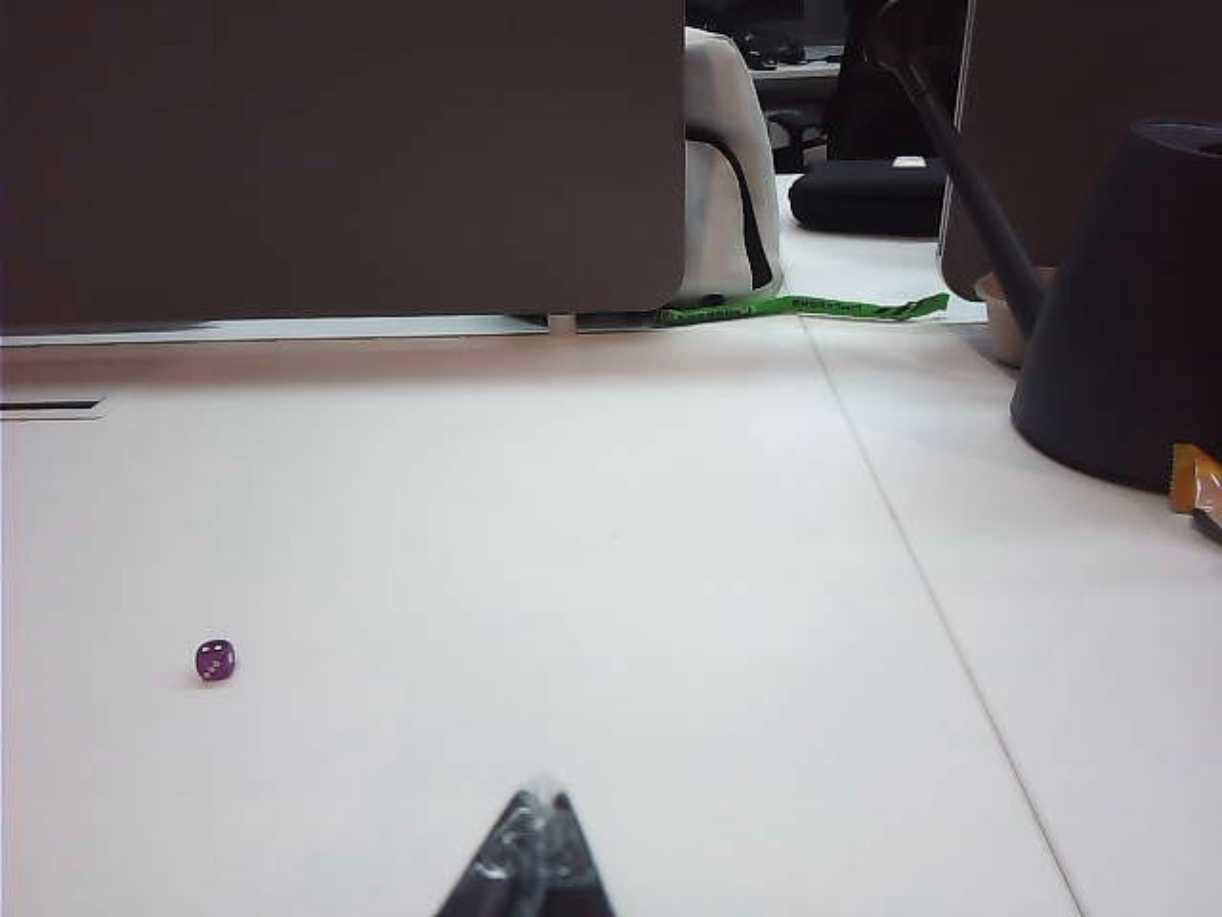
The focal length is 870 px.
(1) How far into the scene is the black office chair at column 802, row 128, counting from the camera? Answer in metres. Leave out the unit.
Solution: 3.422
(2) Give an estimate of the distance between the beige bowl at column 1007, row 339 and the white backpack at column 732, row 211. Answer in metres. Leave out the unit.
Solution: 0.242
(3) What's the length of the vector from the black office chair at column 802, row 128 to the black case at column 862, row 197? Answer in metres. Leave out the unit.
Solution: 2.679
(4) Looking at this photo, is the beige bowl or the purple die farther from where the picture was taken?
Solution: beige bowl
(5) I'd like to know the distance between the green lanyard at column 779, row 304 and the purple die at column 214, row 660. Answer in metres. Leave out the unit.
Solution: 0.535
